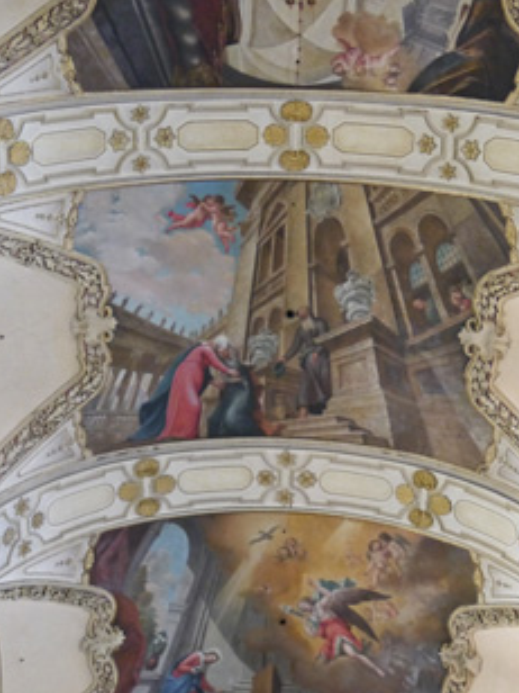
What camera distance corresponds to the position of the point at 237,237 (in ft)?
50.8

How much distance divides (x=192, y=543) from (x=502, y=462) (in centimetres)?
415

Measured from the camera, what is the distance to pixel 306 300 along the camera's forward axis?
1590 centimetres

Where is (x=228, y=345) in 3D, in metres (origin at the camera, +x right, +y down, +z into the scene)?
(-0.35, -0.01, 16.30)

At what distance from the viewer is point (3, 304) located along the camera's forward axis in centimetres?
1524

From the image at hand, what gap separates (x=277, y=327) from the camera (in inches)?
637

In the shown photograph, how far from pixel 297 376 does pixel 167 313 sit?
1756 mm

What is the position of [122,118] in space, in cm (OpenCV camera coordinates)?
(-133, -220, 1423)

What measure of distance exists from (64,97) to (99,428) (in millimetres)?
4164

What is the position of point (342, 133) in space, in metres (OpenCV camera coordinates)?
(0.82, -2.10, 14.56)

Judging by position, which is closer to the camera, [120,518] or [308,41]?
[308,41]

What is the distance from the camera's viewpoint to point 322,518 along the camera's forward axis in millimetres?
17750

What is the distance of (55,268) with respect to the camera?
15181 mm

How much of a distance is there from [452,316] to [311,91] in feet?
9.57

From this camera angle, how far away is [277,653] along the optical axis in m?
19.0

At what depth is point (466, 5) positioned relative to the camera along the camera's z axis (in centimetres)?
1341

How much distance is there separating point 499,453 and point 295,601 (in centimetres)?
392

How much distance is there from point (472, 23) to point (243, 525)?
7084mm

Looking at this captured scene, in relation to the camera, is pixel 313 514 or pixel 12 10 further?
pixel 313 514

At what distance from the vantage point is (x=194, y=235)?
1540cm
